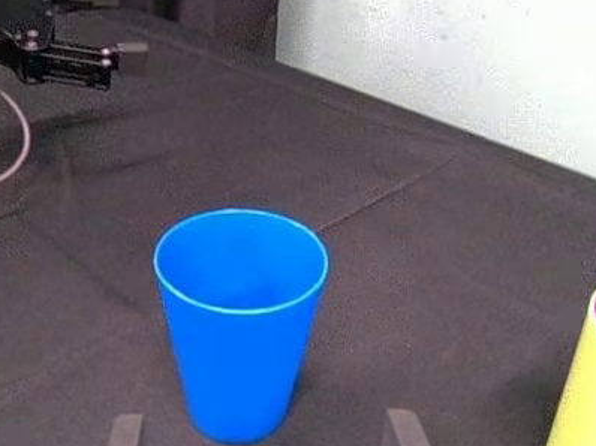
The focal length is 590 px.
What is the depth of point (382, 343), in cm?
29.6
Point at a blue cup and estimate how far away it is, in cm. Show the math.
Position in the image: (243, 273)
Opposite edges: (229, 210), (278, 425)
Size in the image = √((278 - 229)² + (425 - 210)²) = 221 px
True size ≈ 9.1 cm
Depth = focal length · true size / size in the image = 590 · 9.1 / 221 = 24.3 cm
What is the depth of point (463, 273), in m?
0.34
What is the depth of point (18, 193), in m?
0.41
